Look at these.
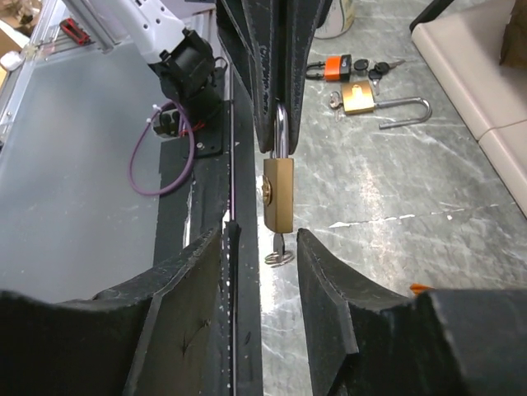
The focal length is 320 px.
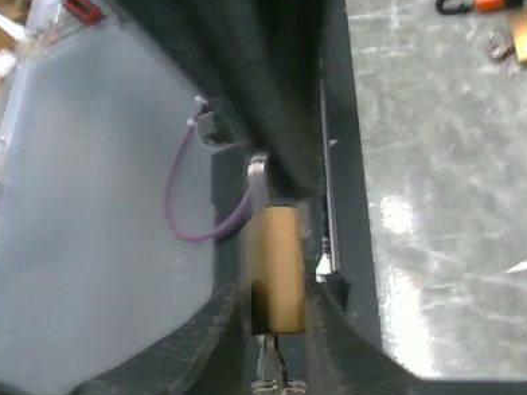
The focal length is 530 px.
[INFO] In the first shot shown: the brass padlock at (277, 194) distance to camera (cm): 13.4
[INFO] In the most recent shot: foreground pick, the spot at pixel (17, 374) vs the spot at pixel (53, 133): spot at pixel (17, 374)
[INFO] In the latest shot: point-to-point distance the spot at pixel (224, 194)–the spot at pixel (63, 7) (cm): 61.7
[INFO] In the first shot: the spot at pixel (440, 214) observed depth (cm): 41.8
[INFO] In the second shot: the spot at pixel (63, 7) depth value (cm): 97.1
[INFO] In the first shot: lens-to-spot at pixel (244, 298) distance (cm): 43.1
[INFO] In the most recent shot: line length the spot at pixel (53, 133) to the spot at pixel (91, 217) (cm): 20.4
